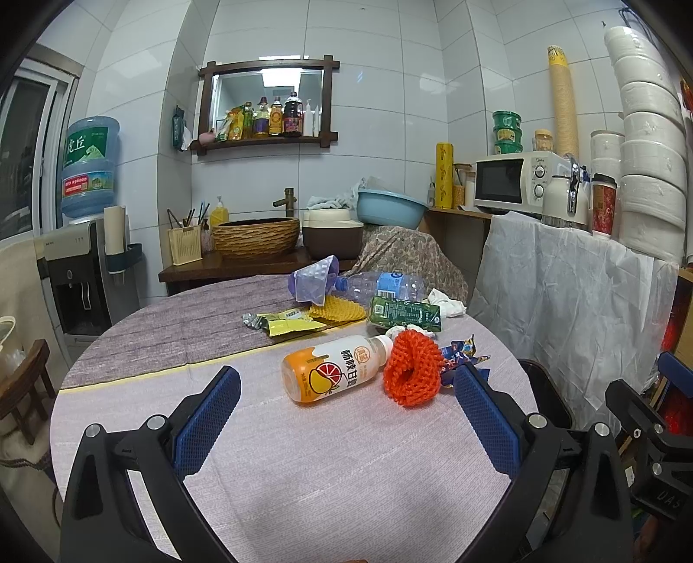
Answer this for the image: the spot at pixel 270,231 closer to the camera than the spot at pixel 224,152?
Answer: Yes.
Answer this for the image: the spot at pixel 474,161 closer to the camera than the spot at pixel 139,338?
Answer: No.
Answer this for the image: the spot at pixel 485,355 closer to the camera than the spot at pixel 455,309?
Answer: Yes.
